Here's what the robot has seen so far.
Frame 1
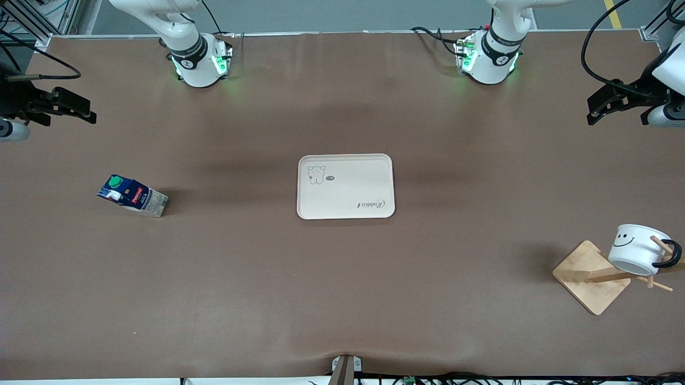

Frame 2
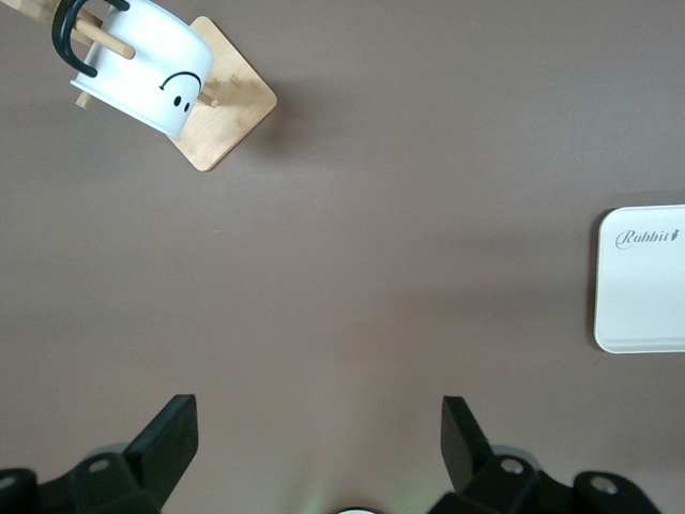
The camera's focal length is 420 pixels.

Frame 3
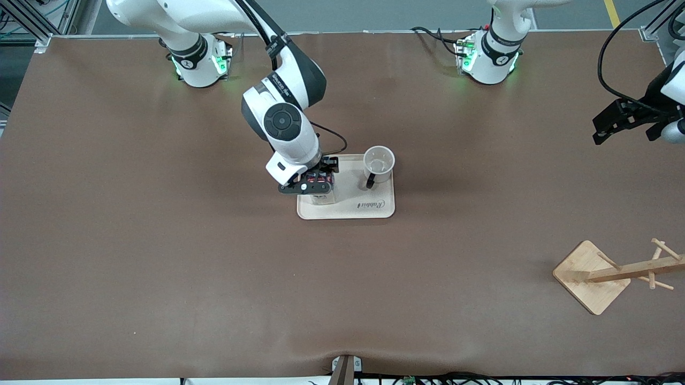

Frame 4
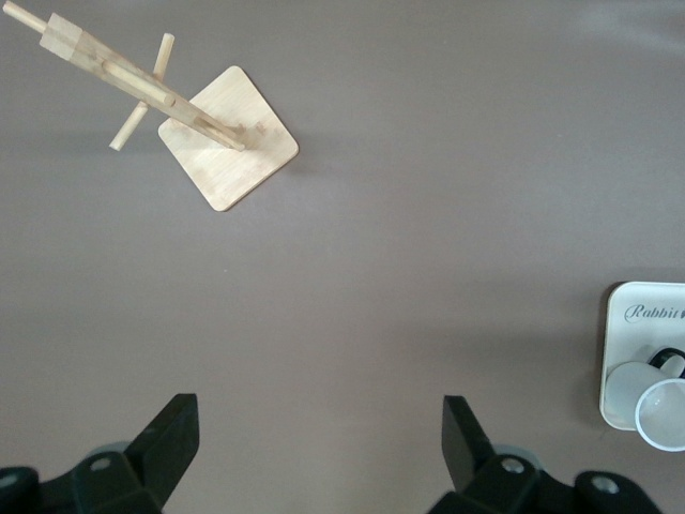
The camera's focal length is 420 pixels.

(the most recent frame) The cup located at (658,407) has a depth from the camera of 60.2 cm.
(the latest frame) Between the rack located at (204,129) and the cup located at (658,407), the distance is 73.9 cm.
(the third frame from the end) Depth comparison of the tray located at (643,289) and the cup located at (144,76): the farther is the tray.
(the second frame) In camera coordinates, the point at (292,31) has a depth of 59.0 cm.
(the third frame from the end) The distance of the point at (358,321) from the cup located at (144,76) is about 44.0 cm.
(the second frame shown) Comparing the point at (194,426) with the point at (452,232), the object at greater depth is the point at (452,232).
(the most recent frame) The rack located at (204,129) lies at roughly 50.1 cm from the camera.
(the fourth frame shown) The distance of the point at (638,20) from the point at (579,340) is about 45.7 cm.
